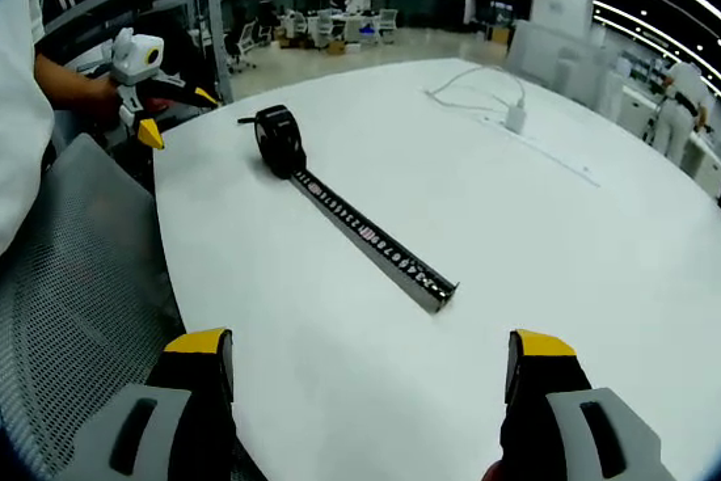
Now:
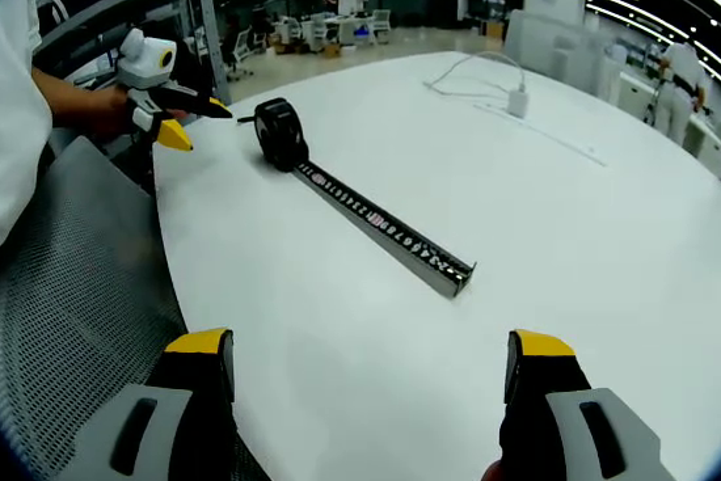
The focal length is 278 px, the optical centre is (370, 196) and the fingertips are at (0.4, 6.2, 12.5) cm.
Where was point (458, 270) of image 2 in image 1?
[442, 287]
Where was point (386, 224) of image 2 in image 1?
[376, 239]
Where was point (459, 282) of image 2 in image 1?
[442, 299]
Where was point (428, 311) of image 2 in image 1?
[412, 324]
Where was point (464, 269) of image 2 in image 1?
[448, 287]
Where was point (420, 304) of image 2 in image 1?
[405, 317]
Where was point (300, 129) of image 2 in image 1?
[299, 137]
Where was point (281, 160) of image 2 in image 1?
[278, 167]
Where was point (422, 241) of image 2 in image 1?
[410, 258]
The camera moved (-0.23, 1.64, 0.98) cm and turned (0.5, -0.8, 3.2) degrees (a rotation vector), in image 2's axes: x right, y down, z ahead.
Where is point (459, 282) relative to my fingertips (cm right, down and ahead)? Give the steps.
In image 1: (442, 299)
Lens distortion: too large to triangulate
Depth by eye ≈ 19.8 cm
Right of the camera ≈ 6.8 cm
Down from the camera ≈ 6.6 cm
Offset = (right, down, depth) - fingertips = (6.8, 6.6, 19.8) - (0.4, 6.2, 12.5) = (6.4, 0.4, 7.3) cm
If I closed now, would that point be between the fingertips? no
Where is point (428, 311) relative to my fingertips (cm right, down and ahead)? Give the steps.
In image 1: (412, 324)
Lens distortion: too large to triangulate
Depth by eye ≈ 19.5 cm
Right of the camera ≈ 4.4 cm
Down from the camera ≈ 8.7 cm
Offset = (right, down, depth) - fingertips = (4.4, 8.7, 19.5) - (0.4, 6.2, 12.5) = (4.0, 2.5, 7.0) cm
If I closed now, would that point be between the fingertips? no
